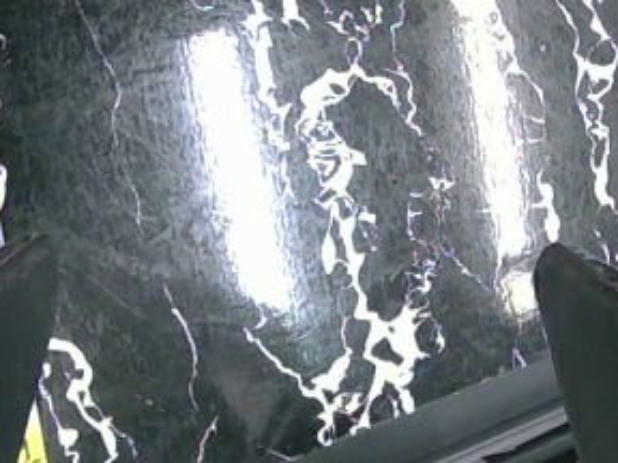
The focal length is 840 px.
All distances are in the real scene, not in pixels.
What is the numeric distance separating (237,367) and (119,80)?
0.126m

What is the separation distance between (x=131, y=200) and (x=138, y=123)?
0.097 ft

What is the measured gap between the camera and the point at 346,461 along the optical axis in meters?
0.385

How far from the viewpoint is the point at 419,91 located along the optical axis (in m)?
0.358

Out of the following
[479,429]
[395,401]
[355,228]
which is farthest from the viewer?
[479,429]

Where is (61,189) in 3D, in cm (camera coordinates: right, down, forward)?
(-9.1, -1.6, 30.8)

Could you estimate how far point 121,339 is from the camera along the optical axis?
1.074 feet

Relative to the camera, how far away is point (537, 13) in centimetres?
37.4

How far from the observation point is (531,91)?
14.96 inches

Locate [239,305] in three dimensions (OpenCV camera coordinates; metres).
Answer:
(-0.028, 0.029, 0.344)

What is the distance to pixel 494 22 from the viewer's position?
1.202ft

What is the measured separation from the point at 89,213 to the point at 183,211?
36mm

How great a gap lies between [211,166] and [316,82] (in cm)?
5.5

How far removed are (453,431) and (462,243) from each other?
3.74 inches

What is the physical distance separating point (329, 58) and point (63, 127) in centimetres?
10.9

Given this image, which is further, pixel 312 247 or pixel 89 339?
pixel 312 247

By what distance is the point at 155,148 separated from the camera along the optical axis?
0.319m

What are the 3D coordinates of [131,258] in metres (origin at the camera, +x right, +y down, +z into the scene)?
(-0.068, 0.010, 0.323)

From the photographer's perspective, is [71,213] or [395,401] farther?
[395,401]

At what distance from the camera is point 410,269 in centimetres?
37.2

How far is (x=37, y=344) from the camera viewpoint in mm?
141

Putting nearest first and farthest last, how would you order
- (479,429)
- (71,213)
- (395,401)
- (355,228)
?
(71,213) < (355,228) < (395,401) < (479,429)

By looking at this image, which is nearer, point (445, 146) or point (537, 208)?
point (445, 146)
